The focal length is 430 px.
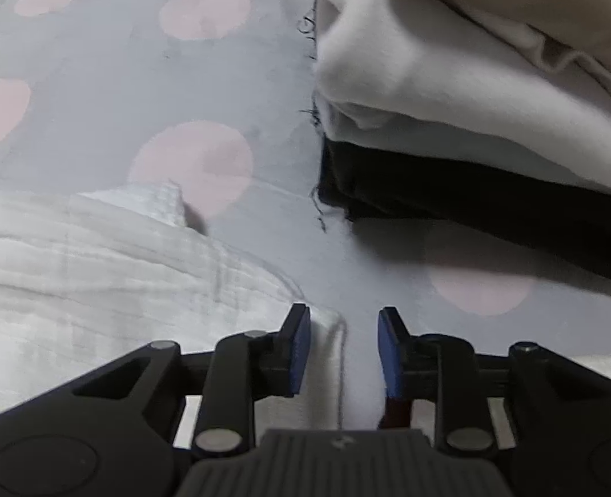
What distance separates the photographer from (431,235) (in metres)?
0.230

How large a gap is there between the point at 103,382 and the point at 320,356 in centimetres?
11.3

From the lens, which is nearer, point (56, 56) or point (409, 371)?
point (409, 371)

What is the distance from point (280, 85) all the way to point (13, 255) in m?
0.189

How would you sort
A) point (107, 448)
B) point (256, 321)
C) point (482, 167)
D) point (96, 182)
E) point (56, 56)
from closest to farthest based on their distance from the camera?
point (107, 448) → point (482, 167) → point (256, 321) → point (96, 182) → point (56, 56)

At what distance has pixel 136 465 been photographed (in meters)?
0.053

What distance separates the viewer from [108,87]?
0.256 metres

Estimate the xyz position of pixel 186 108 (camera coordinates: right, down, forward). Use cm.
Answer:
(-7.6, -8.5, 25.2)

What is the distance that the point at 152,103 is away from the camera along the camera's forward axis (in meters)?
0.252

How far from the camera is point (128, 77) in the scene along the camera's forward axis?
25.9cm

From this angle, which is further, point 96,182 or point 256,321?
point 96,182

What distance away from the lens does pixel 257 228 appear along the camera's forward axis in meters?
0.224

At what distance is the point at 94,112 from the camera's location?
24.7 cm

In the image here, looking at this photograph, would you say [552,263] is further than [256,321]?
Yes

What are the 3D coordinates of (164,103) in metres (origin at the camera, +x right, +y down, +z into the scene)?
(-0.091, -0.090, 0.253)

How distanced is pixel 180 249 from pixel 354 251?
0.088m

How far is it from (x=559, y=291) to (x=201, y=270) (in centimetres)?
19.9

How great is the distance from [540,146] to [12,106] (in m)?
0.323

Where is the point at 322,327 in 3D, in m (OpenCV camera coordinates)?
(0.007, 0.034, 0.185)

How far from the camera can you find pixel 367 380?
19.7 cm

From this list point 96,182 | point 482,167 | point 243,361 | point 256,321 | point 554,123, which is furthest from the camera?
point 96,182

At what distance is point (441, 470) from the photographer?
0.166 feet

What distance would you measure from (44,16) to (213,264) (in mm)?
292
